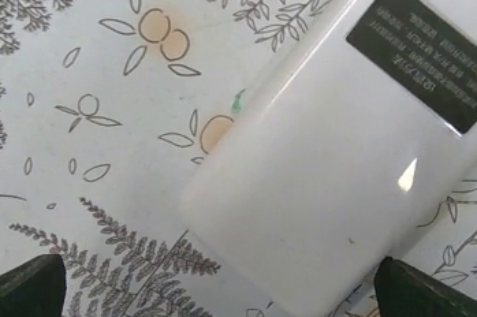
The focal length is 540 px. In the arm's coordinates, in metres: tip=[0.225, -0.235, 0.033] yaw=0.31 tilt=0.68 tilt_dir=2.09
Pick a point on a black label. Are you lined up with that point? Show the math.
Black label: at (402, 36)
Spot straight below the gripper: (222, 267)
Offset right in the image ≈ 0.045 m
Offset up in the image ≈ 0.061 m
Image right, in the arm's axes = (cos(yaw), sin(yaw)) = (cos(0.31), sin(0.31)) = (0.952, 0.305)
Image up, in the arm's axes = (-sin(yaw), cos(yaw)) = (-0.305, 0.952)
Move = offset right × image right + offset up × image up = 0.045 × (0.952, 0.305) + 0.061 × (-0.305, 0.952) = (0.024, 0.072) m
Target = tip + move = (0.225, -0.235) + (0.024, 0.072) = (0.249, -0.163) m
Length of the move = √(0.024² + 0.072²) = 0.076 m
Lined up (within 0.02 m)? 0.076 ≥ 0.02, so no
